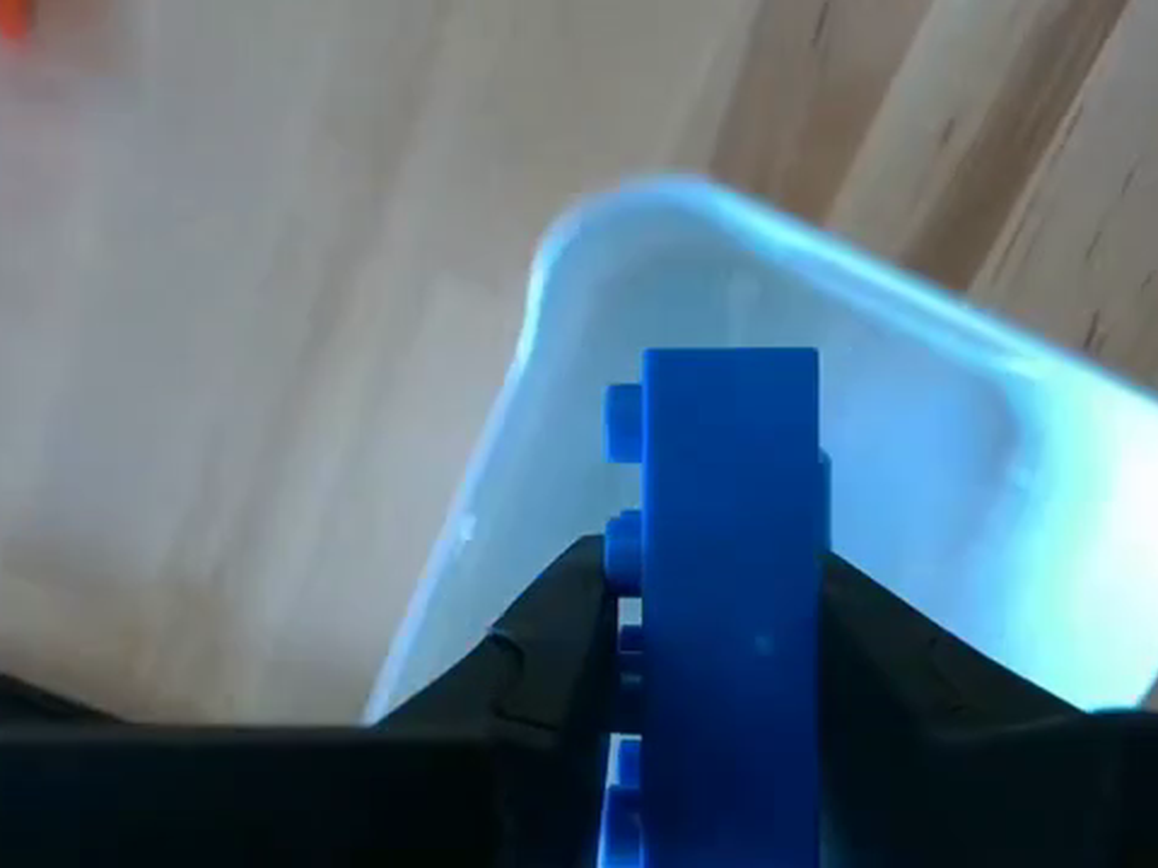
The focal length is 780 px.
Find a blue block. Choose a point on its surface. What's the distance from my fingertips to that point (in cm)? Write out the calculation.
Where the fingertips would meet: pixel (698, 578), depth: about 11.0 cm
Blue block: pixel (734, 490), depth: about 8.2 cm
Ahead = object depth - fingertip depth = 8.2 - 11.0 = -2.8 cm
Right of the fingertips: about 0.1 cm
Down from the fingertips: about -1.4 cm
Distance = sqrt(ahead^2 + right^2 + down^2) = sqrt((-2.8)^2 + 0.1^2 + (-1.4)^2) = 3.1 cm
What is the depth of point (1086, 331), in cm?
21.2
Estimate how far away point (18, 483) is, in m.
0.23
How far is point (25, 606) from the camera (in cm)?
23.8
